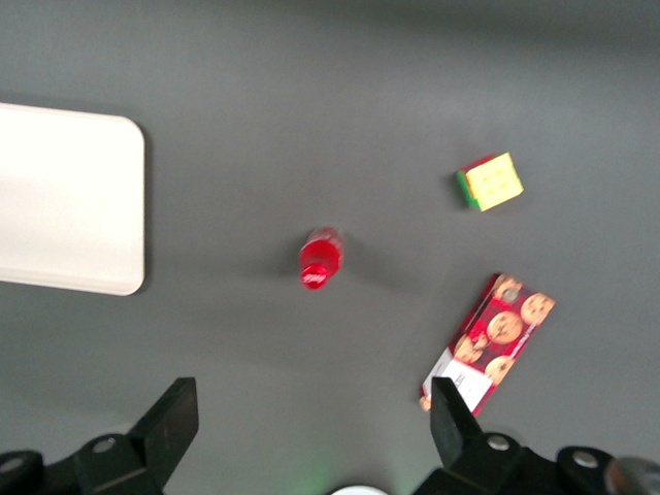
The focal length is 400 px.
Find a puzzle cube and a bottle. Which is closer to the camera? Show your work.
Puzzle cube: at (489, 180), depth ≈ 51.9 cm
Bottle: at (322, 253), depth ≈ 46.8 cm
Compare the depths: 46.8 < 51.9
Closer: bottle
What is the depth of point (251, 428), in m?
0.675
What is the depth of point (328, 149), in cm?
56.9
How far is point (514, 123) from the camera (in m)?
0.554
